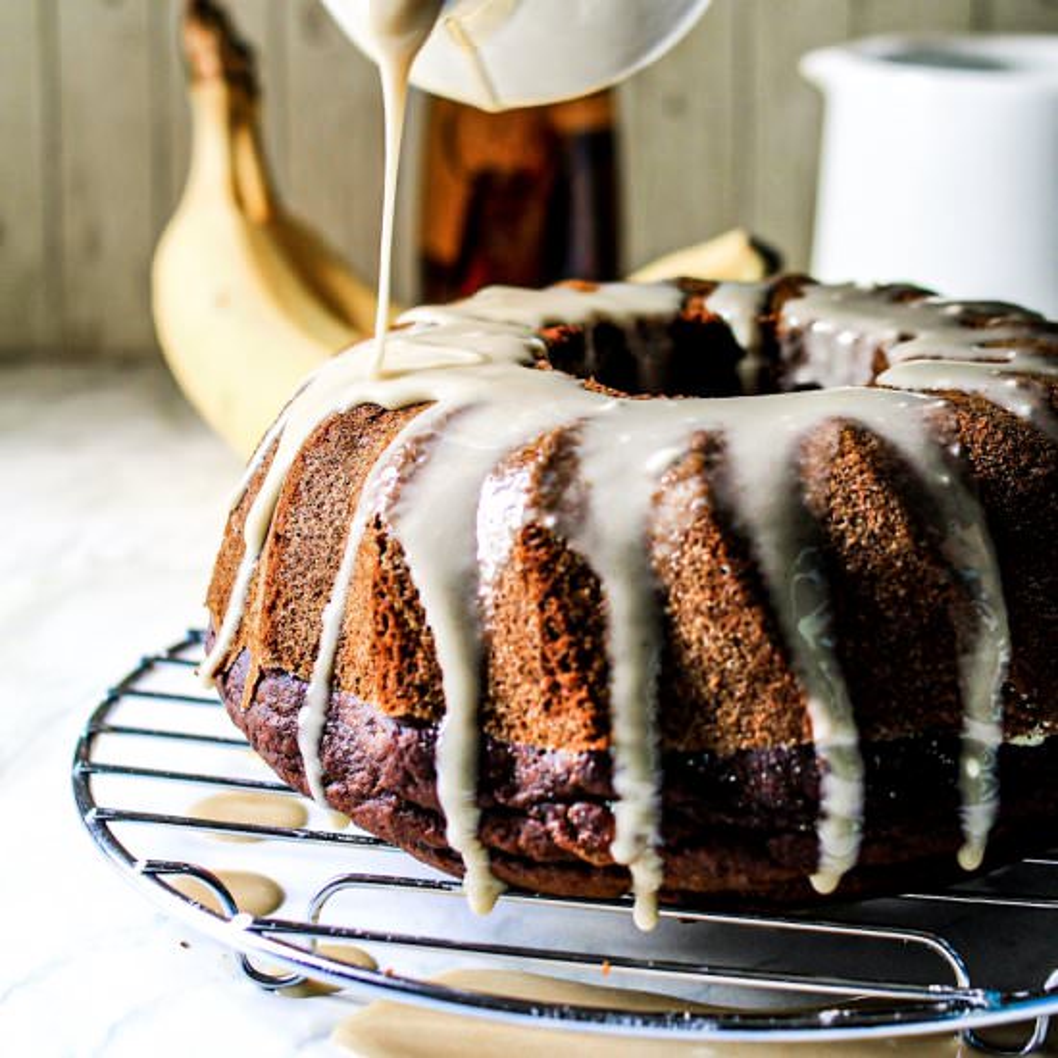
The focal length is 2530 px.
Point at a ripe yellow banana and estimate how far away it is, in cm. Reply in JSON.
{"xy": [714, 260], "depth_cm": 85.1}
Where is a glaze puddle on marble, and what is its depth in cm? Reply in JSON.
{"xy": [251, 812], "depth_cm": 64.4}
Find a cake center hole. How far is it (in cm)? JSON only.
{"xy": [654, 358], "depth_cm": 67.7}
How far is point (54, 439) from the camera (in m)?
1.003
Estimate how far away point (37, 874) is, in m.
0.619
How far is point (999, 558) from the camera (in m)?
0.564
